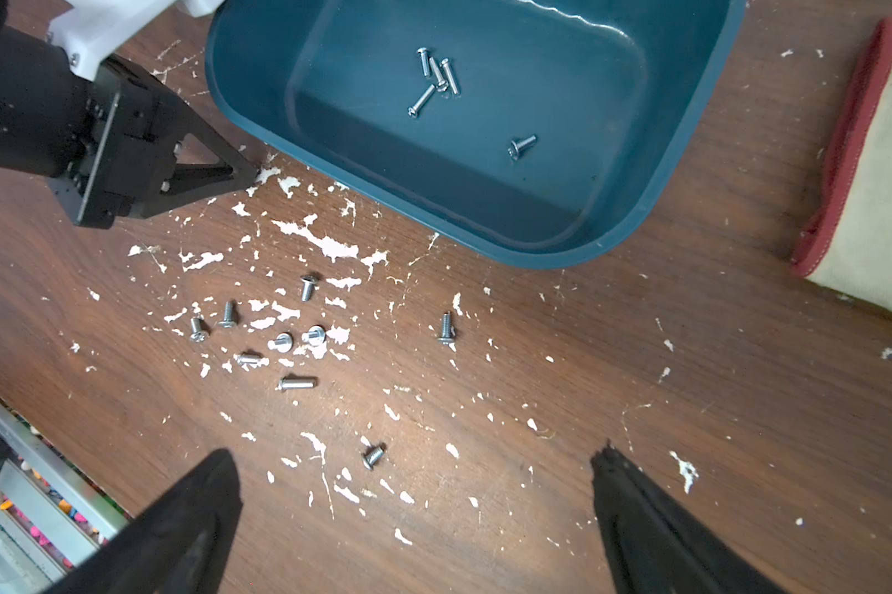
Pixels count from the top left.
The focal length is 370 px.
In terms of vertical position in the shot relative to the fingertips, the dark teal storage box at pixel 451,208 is further up.
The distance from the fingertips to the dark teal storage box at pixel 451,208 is 16 cm.
